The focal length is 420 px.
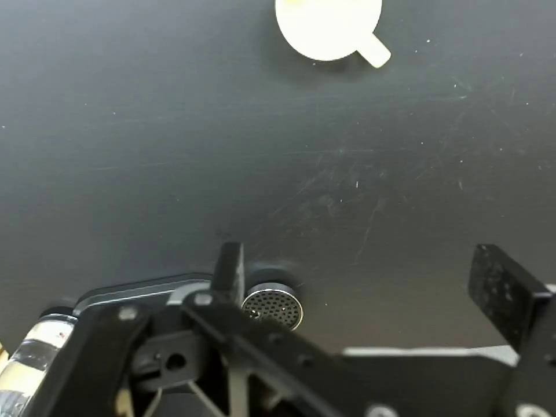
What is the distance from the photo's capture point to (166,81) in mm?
479

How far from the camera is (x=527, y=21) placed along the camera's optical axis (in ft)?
1.429

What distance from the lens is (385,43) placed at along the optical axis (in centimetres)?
45.0

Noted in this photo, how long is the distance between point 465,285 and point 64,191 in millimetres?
579

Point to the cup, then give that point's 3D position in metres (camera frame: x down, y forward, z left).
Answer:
(328, 26), at (-0.152, 0.356, -0.042)

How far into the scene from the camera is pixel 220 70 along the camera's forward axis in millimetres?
471

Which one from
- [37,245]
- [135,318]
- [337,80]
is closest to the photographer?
[135,318]

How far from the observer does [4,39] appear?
0.460 metres

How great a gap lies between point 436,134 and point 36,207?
52.4 cm

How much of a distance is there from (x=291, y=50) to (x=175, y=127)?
162 millimetres

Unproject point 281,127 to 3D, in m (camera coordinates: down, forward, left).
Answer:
(-0.096, 0.503, -0.004)

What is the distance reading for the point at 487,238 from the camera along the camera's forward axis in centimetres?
58.2

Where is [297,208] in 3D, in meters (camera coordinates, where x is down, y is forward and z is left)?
(0.000, 0.562, -0.026)

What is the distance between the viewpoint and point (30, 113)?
50.4 centimetres

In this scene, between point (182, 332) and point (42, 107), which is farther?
point (42, 107)

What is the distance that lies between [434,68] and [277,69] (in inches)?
6.70

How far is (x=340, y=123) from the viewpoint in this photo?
498 millimetres

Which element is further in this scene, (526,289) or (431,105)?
(431,105)
